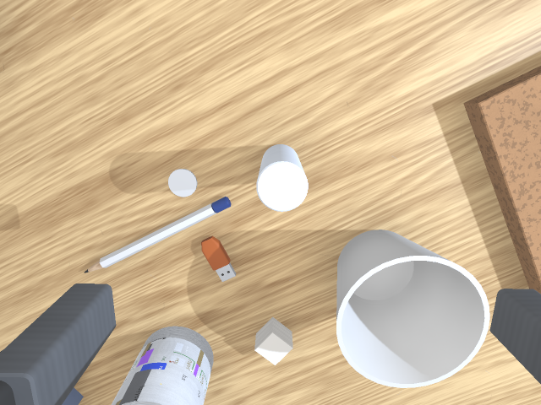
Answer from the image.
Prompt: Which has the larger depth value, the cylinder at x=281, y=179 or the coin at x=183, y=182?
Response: The coin

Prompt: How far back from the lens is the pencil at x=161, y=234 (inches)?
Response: 10.8 inches

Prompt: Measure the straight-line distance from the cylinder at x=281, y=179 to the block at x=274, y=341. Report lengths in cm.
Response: 15.2 centimeters

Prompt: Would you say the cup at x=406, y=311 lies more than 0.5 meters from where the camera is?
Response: No

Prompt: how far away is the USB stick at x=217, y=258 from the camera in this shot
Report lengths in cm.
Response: 27.7 centimeters

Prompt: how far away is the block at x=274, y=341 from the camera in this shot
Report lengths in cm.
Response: 28.2 centimeters

